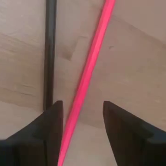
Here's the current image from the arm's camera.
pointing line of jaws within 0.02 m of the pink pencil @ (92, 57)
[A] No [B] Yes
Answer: A
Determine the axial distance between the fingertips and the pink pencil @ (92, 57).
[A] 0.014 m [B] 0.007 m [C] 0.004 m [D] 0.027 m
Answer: D
